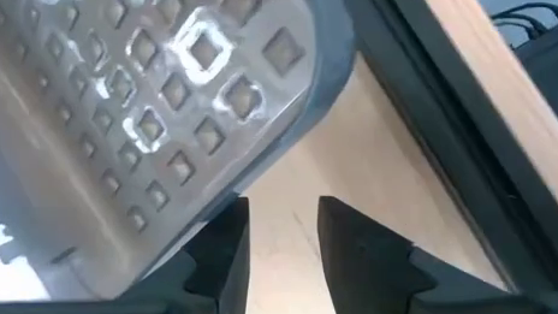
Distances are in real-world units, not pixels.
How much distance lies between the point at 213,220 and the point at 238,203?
0.044ft

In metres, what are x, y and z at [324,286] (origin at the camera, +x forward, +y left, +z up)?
(0.135, -0.015, -0.044)

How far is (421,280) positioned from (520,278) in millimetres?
70

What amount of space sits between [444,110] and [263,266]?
0.256ft

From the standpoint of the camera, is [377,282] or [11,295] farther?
[11,295]

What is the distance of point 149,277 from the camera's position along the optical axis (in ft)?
0.199

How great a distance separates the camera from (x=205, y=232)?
0.079 meters

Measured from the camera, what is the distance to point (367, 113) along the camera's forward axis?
0.128m

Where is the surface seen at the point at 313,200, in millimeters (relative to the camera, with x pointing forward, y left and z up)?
(133, -11, -15)

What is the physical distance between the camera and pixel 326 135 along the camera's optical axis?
0.432 feet

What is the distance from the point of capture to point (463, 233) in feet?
0.405

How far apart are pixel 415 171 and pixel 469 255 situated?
0.099ft

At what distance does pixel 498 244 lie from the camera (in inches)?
4.59

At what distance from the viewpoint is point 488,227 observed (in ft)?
0.386

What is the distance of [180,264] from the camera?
0.065 metres

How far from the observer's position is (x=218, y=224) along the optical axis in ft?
0.273

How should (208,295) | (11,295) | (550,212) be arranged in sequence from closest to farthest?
(208,295) → (550,212) → (11,295)

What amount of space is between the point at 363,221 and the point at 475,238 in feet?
0.180

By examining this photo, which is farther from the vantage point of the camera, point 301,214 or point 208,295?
point 301,214

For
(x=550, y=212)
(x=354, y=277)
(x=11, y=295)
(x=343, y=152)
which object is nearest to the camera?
(x=354, y=277)

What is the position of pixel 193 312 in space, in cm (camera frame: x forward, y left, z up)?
(3.6, 0.8, -1.5)

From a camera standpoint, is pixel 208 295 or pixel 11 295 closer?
pixel 208 295

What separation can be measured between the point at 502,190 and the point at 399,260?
0.197ft
